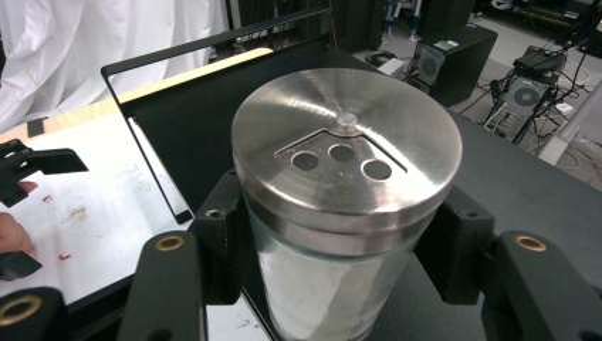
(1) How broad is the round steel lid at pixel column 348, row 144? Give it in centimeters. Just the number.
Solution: 3.7
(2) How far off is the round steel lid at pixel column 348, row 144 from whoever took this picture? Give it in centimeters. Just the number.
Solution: 5.3
